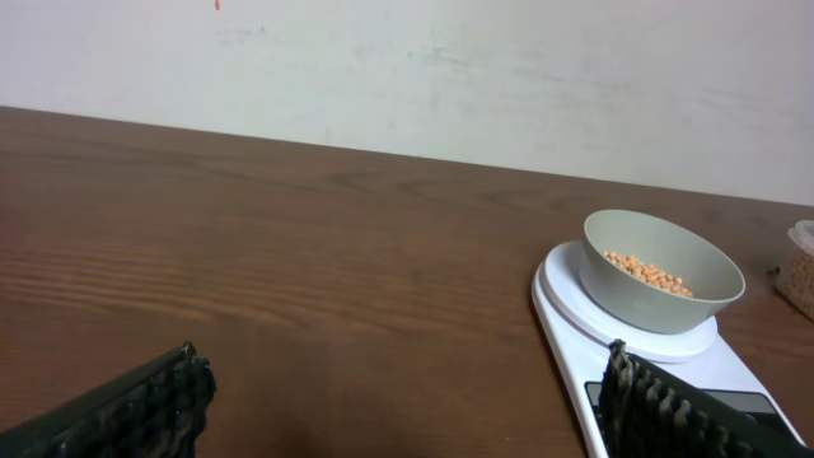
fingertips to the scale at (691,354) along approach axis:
16.0 cm
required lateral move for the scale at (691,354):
Right
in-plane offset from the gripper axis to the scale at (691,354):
20.7 cm right, 14.3 cm down
